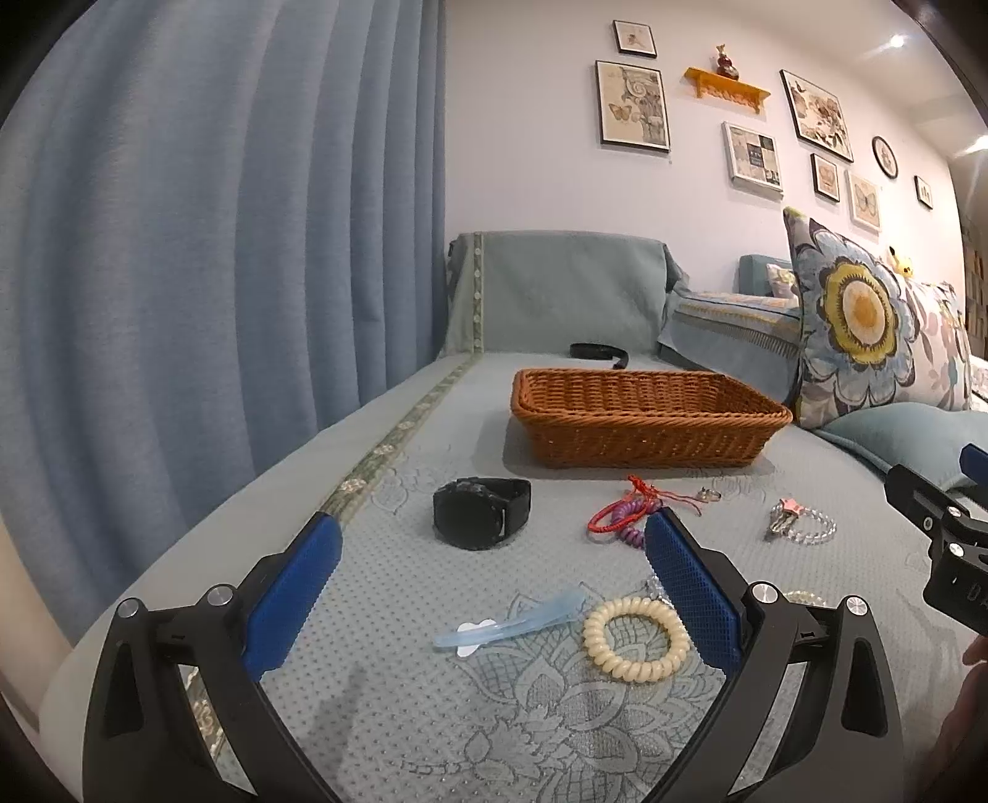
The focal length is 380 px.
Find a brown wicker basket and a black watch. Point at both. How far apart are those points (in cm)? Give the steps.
Brown wicker basket: at (646, 419), depth ≈ 30.1 cm
Black watch: at (475, 511), depth ≈ 23.6 cm
Gap in the image plane ≈ 15.1 cm
Depth gap = 30.1 − 23.6 = 6.5 cm
Distance = √(gap in the image plane² + depth gap²) = √(15.1² + 6.5²) = 16.4 cm
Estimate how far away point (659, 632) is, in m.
0.160
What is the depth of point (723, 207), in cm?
125.0
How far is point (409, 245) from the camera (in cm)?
93.8
